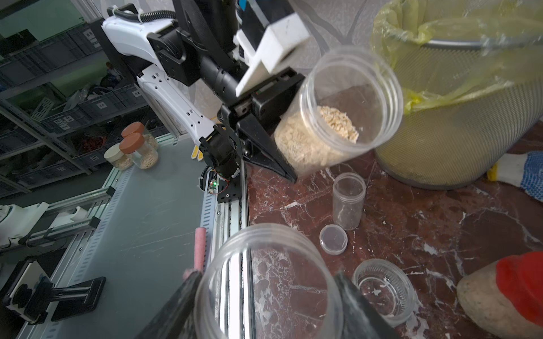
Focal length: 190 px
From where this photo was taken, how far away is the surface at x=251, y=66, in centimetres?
16.9 cm.

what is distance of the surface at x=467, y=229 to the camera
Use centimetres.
34.7 cm.

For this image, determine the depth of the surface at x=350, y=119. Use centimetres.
16.6 cm.

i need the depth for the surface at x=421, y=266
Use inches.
13.2 in.

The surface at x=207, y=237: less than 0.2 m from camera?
No.

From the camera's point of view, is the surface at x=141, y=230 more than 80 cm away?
No.

